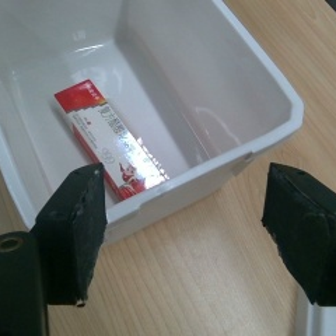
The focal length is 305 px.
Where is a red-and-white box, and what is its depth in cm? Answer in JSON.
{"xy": [110, 137], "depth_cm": 28.1}
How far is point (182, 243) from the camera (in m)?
0.278
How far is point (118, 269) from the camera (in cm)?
26.3
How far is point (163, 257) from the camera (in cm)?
27.2
